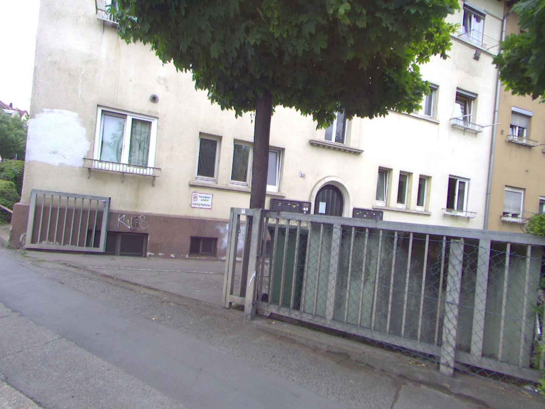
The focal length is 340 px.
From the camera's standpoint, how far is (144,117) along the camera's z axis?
7.58 meters

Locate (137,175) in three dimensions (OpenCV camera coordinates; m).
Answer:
(-2.96, -0.61, 7.47)

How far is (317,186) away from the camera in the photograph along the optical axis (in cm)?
925

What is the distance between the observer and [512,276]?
2744 mm

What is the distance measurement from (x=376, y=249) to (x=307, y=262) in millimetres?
739

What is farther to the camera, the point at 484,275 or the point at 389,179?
the point at 389,179

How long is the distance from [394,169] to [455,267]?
8.18 metres

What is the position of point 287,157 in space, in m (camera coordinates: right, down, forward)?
(0.41, -1.19, 8.94)

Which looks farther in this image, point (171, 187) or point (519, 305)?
point (171, 187)

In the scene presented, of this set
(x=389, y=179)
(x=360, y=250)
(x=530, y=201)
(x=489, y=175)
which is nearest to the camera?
(x=360, y=250)

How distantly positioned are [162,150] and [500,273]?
679cm

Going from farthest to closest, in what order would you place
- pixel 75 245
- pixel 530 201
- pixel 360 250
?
pixel 530 201
pixel 75 245
pixel 360 250

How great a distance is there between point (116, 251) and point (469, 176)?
37.8ft

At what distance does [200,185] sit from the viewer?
7992 mm

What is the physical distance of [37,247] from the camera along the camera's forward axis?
6543 mm

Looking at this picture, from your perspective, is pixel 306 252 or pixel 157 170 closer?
pixel 306 252

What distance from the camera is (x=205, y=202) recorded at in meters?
8.09

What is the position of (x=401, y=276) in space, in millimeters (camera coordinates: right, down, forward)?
(1246, 671, 3207)

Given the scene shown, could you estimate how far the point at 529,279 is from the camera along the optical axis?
270 centimetres

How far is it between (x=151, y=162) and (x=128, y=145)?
1.84 feet

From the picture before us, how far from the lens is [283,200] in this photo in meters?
8.77

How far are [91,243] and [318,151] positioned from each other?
234 inches

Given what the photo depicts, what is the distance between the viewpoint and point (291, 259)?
396 cm
